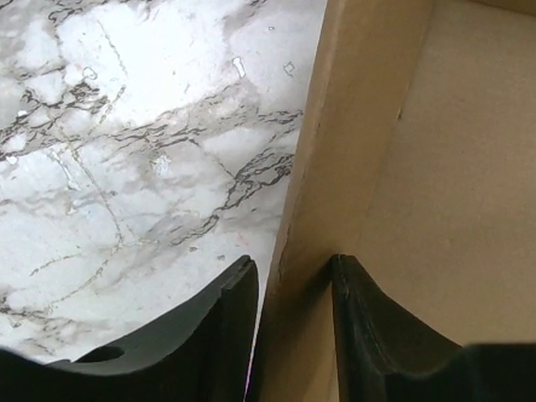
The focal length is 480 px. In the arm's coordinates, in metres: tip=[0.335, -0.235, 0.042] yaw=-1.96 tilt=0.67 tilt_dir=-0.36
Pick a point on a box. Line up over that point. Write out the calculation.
Box: pixel (500, 148)
Spot straight below the gripper: (294, 265)
Error right in the picture ~ 0.069 m
Error up in the picture ~ 0.036 m
Picture right, in the arm's axes = (cos(yaw), sin(yaw)) = (cos(-1.96), sin(-1.96)) = (-0.379, -0.925)
Picture up, in the arm's axes = (-sin(yaw), cos(yaw)) = (0.925, -0.379)
Move = error right * picture right + error up * picture up = 0.069 * (-0.379, -0.925) + 0.036 * (0.925, -0.379) = (0.007, -0.077) m
New position = tip + move = (0.335, -0.235) + (0.007, -0.077) = (0.342, -0.312) m
Length of the move = sqrt(0.007**2 + (-0.077)**2) = 0.077 m
Lined up before moving (within 0.02 m)? 0.077 >= 0.02, so no
